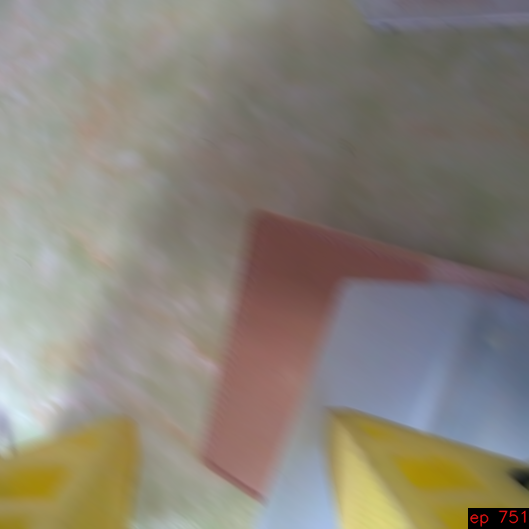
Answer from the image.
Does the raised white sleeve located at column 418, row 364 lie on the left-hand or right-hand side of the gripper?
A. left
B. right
B.
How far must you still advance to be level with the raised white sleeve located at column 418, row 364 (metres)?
0.026 metres
